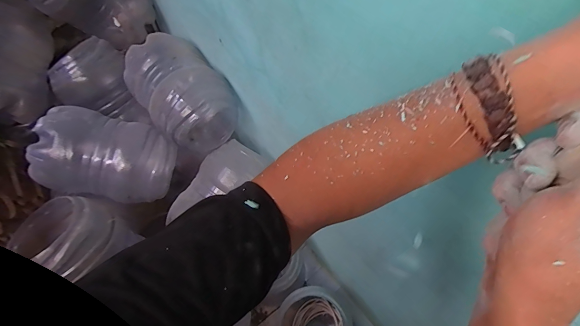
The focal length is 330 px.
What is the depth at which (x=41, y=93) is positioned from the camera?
114.1cm

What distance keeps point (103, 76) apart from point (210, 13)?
0.457m

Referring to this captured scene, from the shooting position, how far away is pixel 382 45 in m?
0.443

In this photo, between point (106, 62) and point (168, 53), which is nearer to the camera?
point (168, 53)

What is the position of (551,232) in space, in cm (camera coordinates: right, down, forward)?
(12.1, 3.2, 15.4)

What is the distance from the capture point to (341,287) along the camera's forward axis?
127.7 cm

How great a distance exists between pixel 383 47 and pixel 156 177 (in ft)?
2.618

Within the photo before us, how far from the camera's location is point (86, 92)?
108.4 cm

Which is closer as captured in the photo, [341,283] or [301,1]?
[301,1]

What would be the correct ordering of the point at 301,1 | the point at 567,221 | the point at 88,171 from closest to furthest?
the point at 567,221 < the point at 301,1 < the point at 88,171

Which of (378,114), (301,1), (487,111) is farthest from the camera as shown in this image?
(301,1)

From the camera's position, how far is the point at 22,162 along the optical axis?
44.53 inches

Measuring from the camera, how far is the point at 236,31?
768 mm

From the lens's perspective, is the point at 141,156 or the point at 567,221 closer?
the point at 567,221

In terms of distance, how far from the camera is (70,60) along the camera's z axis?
1022mm

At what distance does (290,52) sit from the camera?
0.600m

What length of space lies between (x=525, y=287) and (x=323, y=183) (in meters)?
0.133

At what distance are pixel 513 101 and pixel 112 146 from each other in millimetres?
997

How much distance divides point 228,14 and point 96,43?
586 millimetres

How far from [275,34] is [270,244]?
18.29 inches

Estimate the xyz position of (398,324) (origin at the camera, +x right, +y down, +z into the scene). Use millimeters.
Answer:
(381, 567, 1168)

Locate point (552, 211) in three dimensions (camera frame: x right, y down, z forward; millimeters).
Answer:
(122, 23, 155)

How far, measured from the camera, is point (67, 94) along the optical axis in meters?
1.075
